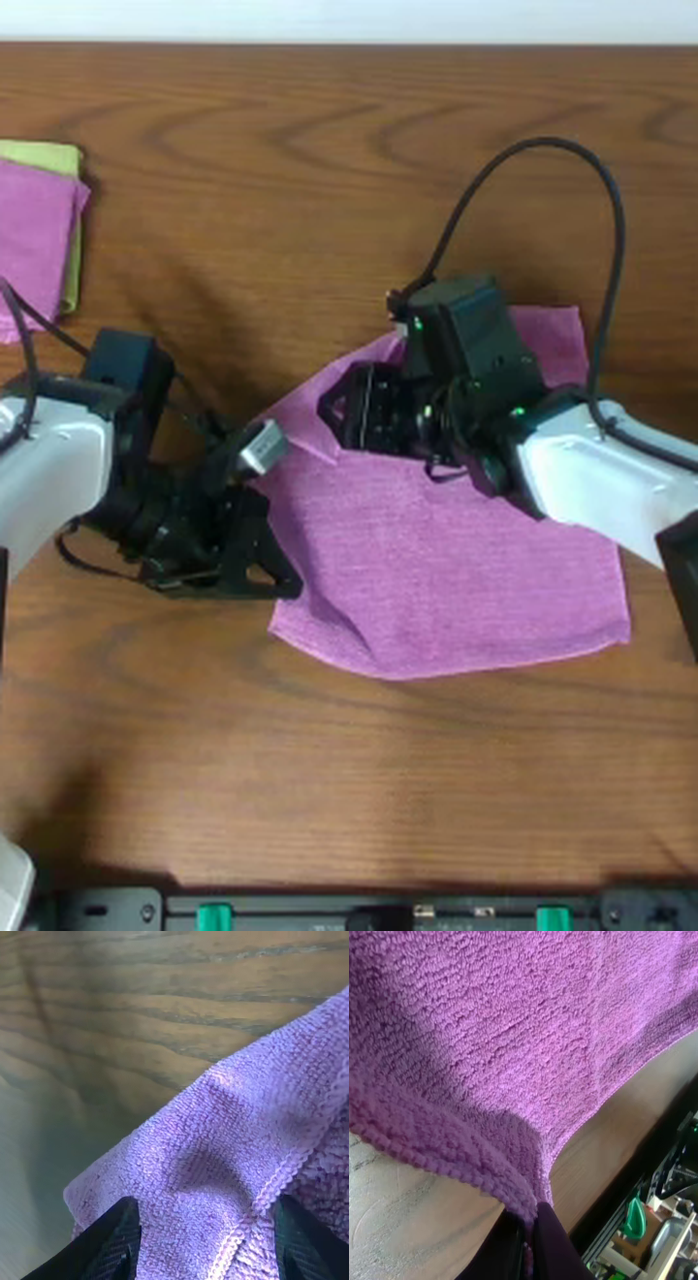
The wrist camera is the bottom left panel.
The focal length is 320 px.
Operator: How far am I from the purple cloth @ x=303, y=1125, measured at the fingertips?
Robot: 4cm
